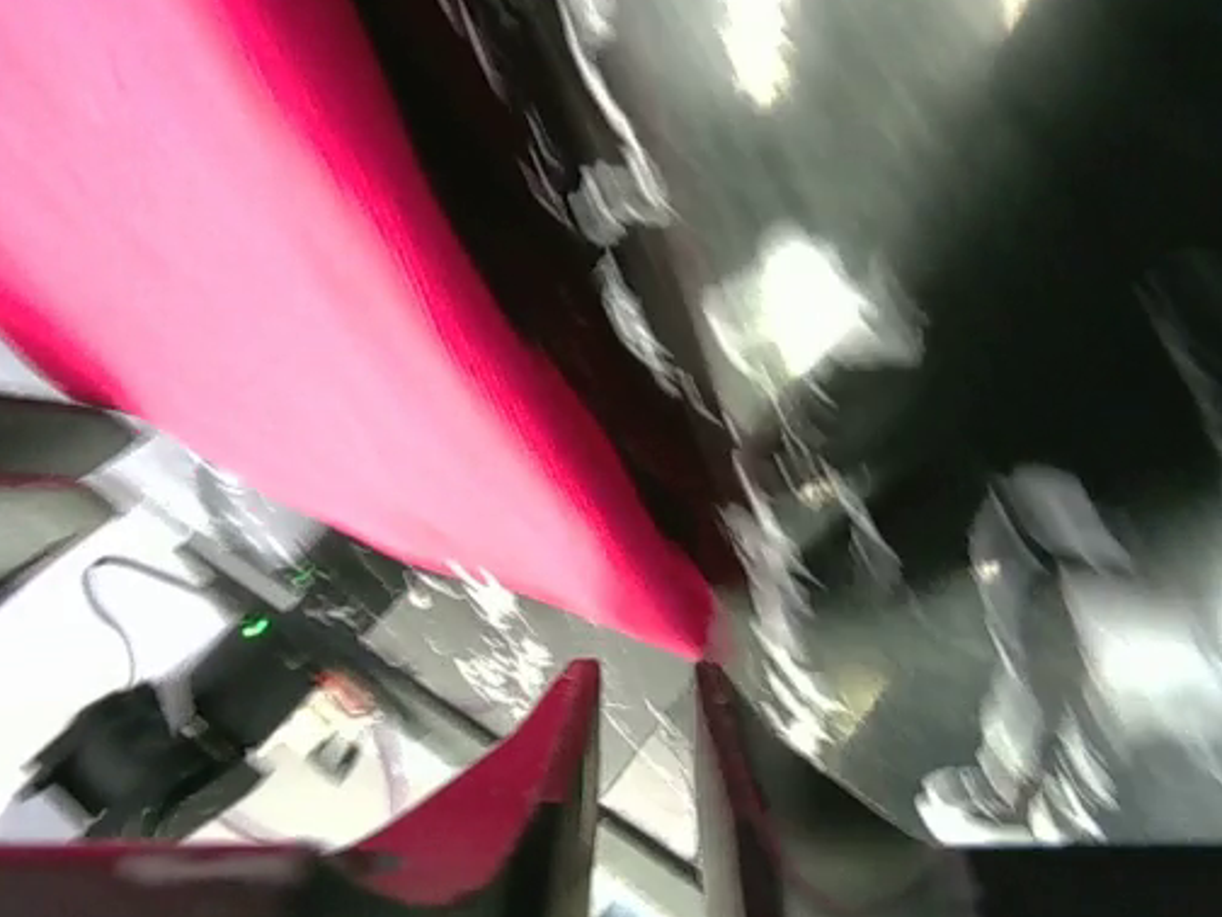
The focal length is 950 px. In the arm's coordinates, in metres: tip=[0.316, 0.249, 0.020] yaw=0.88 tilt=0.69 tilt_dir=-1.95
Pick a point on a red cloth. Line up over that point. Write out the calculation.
Red cloth: pixel (151, 158)
Going straight down, the gripper lands at: (699, 612)
Error right in the picture ≈ -0.071 m
Error up in the picture ≈ 0.064 m
Picture right, in the arm's axes = (cos(yaw), sin(yaw)) = (cos(0.88), sin(0.88)) = (0.637, 0.771)
Picture up, in the arm's axes = (-sin(yaw), cos(yaw)) = (-0.771, 0.637)
Move = error right × picture right + error up × picture up = -0.071 × (0.637, 0.771) + 0.064 × (-0.771, 0.637) = (-0.095, -0.014) m
New position = tip + move = (0.316, 0.249) + (-0.095, -0.014) = (0.221, 0.235) m
Distance to move = √((-0.095)² + (-0.014)²) = 0.096 m
Lined up already (within 0.02 m)? 0.096 ≥ 0.02, so no
